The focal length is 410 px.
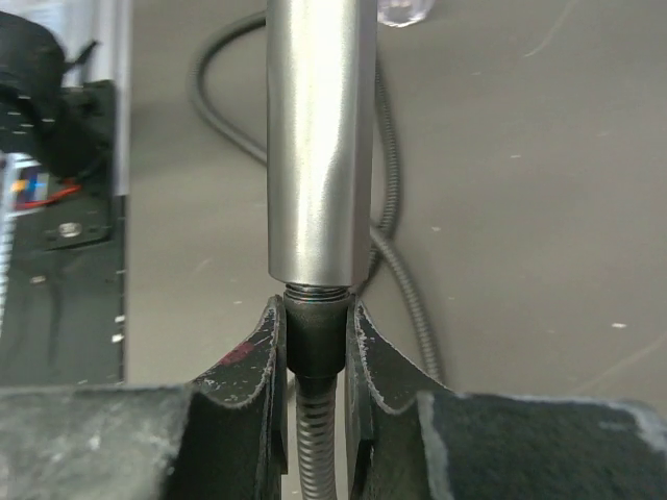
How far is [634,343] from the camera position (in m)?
0.311

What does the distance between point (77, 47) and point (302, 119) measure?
0.523 metres

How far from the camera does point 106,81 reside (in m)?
0.453

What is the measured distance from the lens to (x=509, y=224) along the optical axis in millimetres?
356

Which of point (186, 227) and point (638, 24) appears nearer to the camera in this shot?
point (186, 227)

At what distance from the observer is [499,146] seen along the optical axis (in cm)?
38.5

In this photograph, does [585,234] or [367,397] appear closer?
[367,397]

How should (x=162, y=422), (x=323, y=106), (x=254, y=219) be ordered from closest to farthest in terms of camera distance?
(x=162, y=422), (x=323, y=106), (x=254, y=219)

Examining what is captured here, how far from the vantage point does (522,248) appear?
34.7 centimetres

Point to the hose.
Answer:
(316, 448)

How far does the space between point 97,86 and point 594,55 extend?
0.531m

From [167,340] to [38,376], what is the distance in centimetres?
11.4

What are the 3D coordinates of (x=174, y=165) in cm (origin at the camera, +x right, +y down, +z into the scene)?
(-16.2, -9.0, 41.4)

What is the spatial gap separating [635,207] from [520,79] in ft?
0.544

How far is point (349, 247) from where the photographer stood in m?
0.127

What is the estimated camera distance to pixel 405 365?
0.089m

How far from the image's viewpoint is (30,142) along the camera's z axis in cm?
34.0

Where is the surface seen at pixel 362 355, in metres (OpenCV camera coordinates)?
(0.007, 0.024, 0.094)
